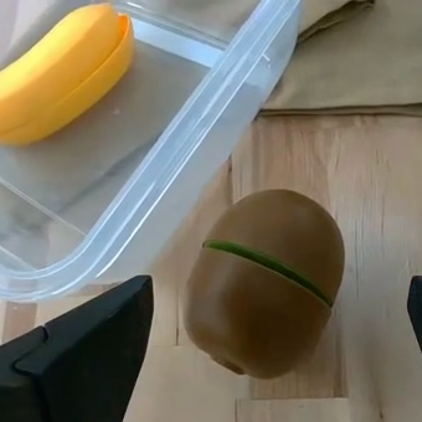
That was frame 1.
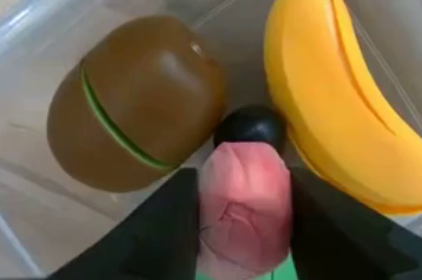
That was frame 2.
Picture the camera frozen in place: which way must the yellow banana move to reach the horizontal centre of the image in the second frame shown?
left
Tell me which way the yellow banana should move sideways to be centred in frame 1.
right
